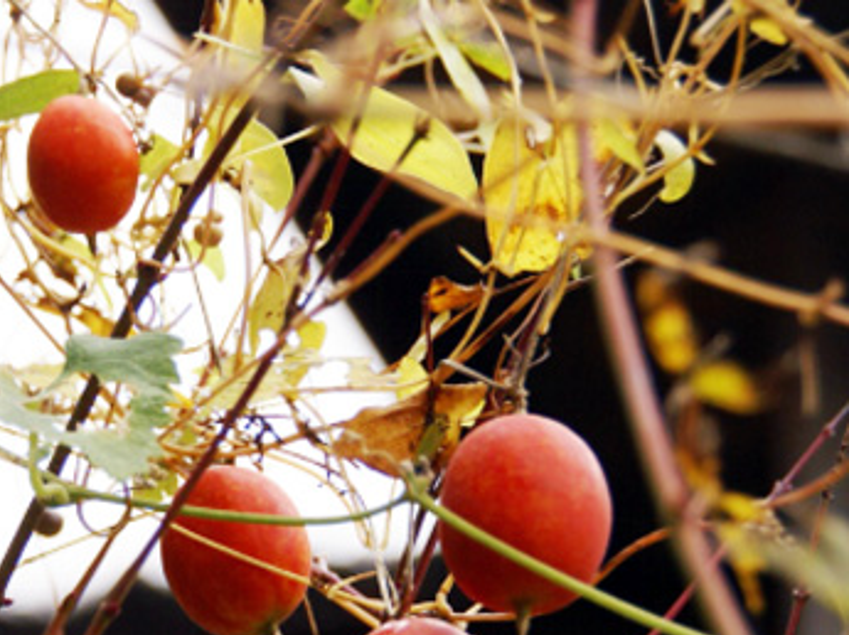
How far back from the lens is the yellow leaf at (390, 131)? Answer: 25.8 inches.
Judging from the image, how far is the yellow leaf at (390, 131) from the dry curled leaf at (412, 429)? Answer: 3.7 inches.
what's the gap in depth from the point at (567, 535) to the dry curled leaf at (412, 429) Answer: 3.6 inches.
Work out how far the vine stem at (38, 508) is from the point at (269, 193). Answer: 7.5 inches.
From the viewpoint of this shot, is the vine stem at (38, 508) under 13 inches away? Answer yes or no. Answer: No.
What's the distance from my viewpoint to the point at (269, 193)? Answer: 29.2 inches.
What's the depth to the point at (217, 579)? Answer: 24.7 inches.
